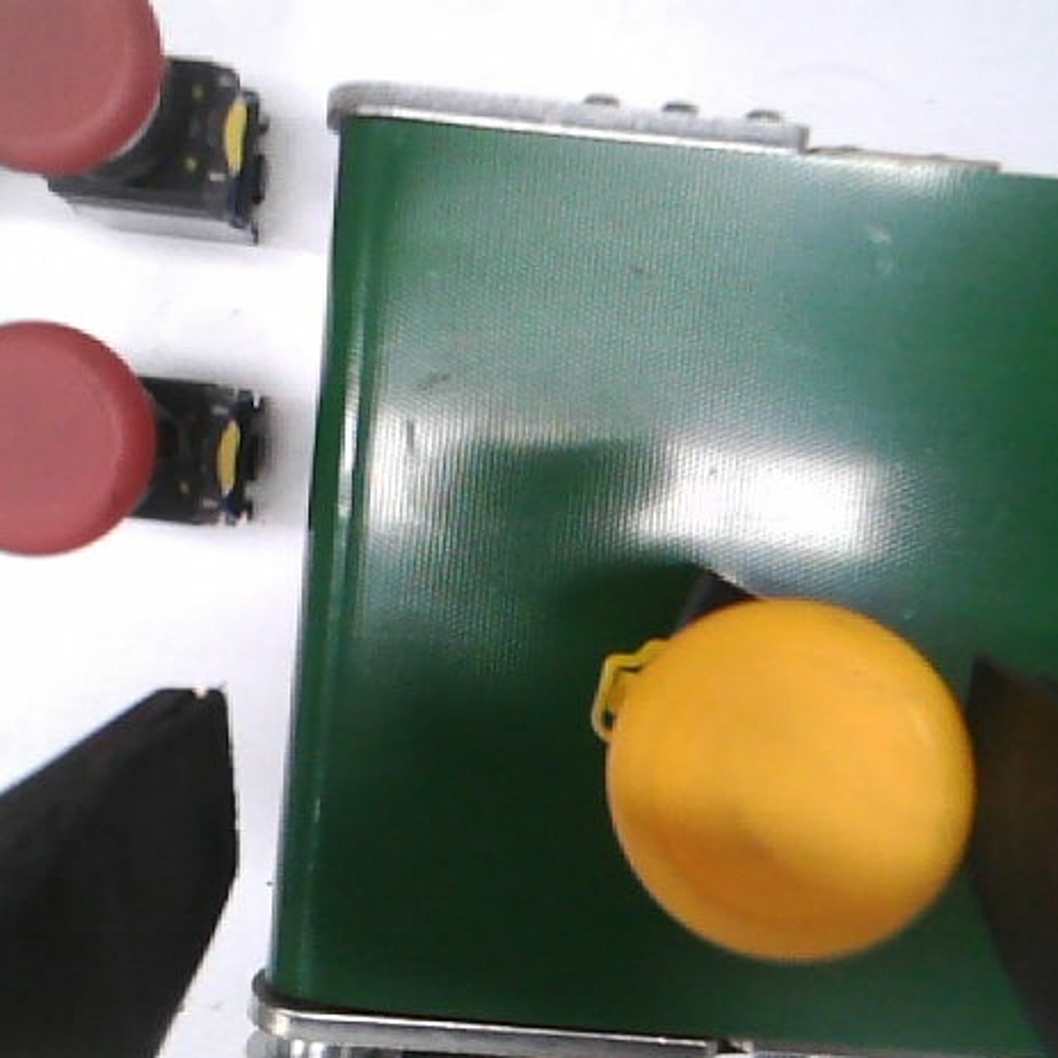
Of the yellow button at (789, 775) and the red button at (33, 423), the more distant from the viewpoint is the red button.
The physical width of the yellow button at (789, 775) comes out to 0.039 m.
